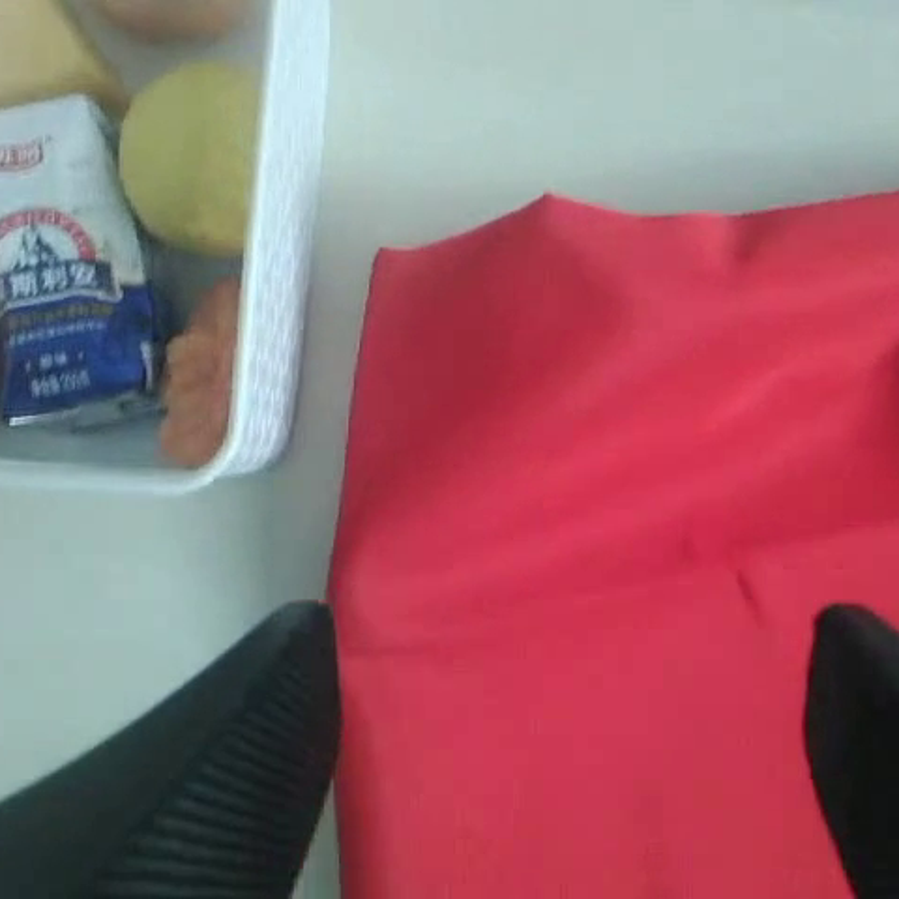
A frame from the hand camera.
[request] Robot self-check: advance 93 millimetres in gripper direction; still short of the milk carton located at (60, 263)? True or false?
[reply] true
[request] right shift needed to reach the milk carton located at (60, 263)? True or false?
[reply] false
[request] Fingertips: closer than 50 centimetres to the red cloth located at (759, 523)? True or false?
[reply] true
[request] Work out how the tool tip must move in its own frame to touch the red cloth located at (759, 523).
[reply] right: 67 millimetres, down: 75 millimetres and forward: 186 millimetres
